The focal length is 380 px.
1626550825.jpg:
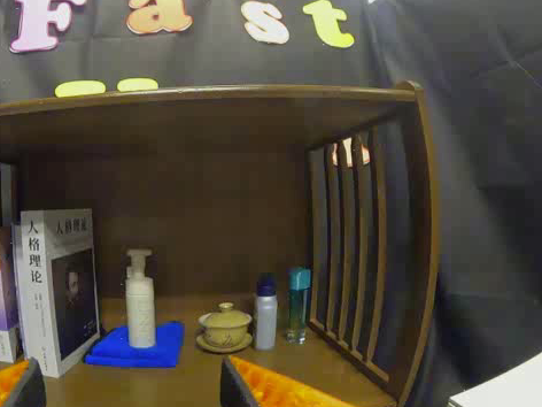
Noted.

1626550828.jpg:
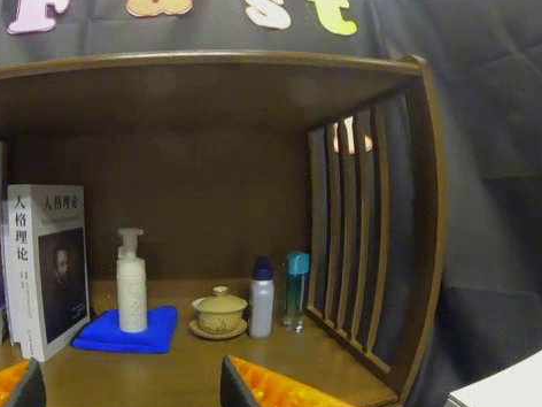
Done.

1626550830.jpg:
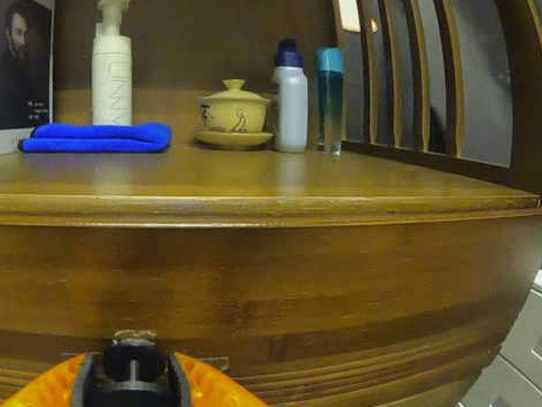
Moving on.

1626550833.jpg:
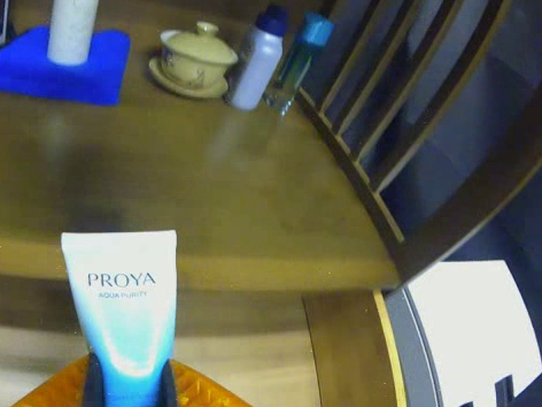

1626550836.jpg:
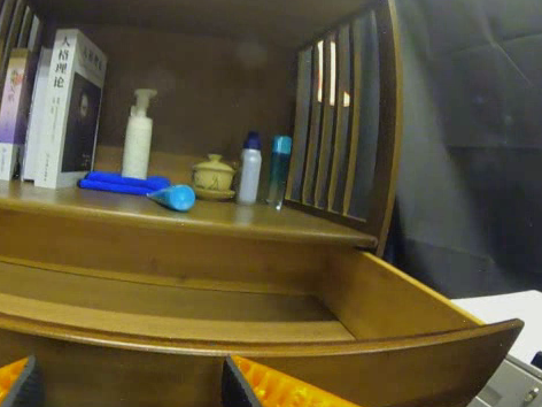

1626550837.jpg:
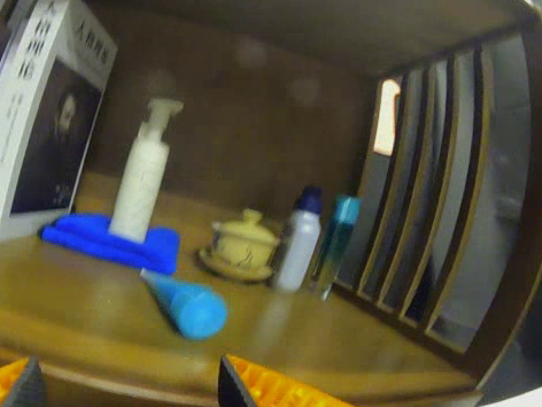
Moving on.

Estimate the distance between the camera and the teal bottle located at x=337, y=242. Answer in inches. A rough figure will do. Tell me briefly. 19 in from the camera.
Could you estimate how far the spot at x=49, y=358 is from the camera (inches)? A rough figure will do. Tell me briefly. I'd say 5 in.
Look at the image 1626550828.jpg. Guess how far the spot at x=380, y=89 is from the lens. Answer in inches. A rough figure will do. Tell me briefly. Depth: 16 in.
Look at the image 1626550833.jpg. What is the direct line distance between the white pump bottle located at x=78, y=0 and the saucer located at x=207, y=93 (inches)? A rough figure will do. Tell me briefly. Best guess: 7 in.
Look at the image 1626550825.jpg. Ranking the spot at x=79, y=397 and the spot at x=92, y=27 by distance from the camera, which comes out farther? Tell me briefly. It's the spot at x=92, y=27.
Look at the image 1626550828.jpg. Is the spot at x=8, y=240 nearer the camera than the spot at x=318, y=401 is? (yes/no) no
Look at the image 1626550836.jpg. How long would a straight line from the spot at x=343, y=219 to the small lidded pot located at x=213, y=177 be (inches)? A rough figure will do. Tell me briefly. Estimated: 9 in.
